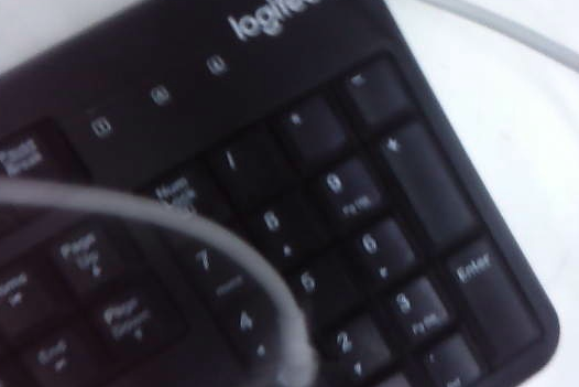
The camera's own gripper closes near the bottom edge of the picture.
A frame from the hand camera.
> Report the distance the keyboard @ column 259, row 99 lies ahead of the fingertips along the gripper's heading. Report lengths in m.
Estimated 0.054 m.
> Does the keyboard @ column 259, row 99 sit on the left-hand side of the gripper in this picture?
Yep.
